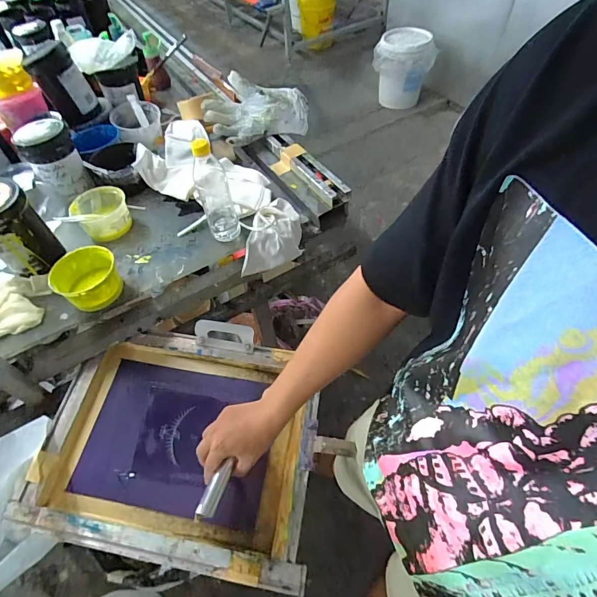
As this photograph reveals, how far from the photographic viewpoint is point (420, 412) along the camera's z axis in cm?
36.2

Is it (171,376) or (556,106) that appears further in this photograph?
(171,376)

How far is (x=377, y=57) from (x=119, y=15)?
149.3 cm

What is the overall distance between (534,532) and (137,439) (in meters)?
0.654

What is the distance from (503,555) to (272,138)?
37.68 inches

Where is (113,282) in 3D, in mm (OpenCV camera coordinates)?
(-352, -32, 721)

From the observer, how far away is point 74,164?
0.883m

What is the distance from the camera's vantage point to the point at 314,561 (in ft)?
3.862

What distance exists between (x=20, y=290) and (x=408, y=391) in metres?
0.783

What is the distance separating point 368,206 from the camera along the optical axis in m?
2.168

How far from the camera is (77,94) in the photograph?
997 mm

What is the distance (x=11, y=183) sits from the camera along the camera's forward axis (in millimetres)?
700

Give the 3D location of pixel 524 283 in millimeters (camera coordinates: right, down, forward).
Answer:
(127, -9, 222)

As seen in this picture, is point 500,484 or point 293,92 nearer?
point 500,484

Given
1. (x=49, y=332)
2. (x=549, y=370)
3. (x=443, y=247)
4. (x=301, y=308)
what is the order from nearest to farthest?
(x=549, y=370)
(x=443, y=247)
(x=49, y=332)
(x=301, y=308)

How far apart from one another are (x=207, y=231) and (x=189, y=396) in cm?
34.9

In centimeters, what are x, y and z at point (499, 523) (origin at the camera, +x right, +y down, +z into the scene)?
(13.7, 15.4, 27.5)

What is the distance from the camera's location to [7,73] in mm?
954

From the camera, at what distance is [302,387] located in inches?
20.00

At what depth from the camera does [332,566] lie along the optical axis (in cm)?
117.2

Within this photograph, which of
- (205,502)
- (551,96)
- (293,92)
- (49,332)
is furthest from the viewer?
(293,92)

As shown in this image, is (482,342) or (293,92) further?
(293,92)

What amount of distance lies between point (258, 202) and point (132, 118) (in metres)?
0.564
